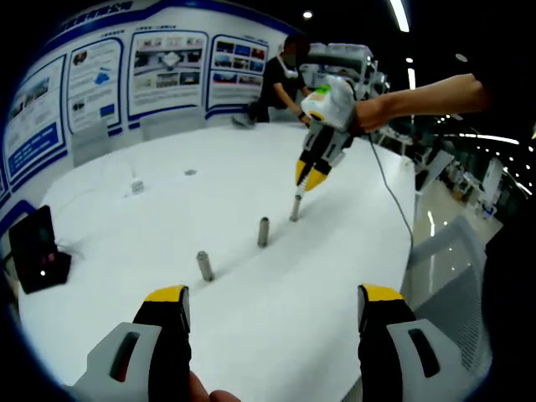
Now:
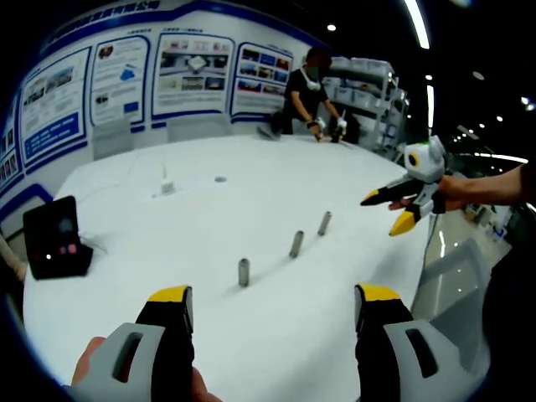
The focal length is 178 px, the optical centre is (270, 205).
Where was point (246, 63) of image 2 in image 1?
[221, 55]
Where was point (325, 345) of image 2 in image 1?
[300, 341]
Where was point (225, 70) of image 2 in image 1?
[200, 64]
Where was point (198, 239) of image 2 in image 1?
[165, 234]
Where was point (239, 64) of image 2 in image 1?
[214, 56]
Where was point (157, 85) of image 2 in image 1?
[131, 85]
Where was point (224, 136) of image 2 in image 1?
[197, 129]
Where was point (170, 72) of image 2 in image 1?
[144, 71]
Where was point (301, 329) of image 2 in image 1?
[272, 324]
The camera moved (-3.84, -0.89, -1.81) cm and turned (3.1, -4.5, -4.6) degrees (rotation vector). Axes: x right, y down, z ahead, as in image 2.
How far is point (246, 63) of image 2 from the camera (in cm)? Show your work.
Match in image 1: (221, 55)
Lens distortion: too large to triangulate
Estimated depth: about 175.7 cm
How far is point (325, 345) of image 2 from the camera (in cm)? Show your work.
Match in image 1: (300, 341)
Lens distortion: too large to triangulate
Estimated depth: about 18.0 cm
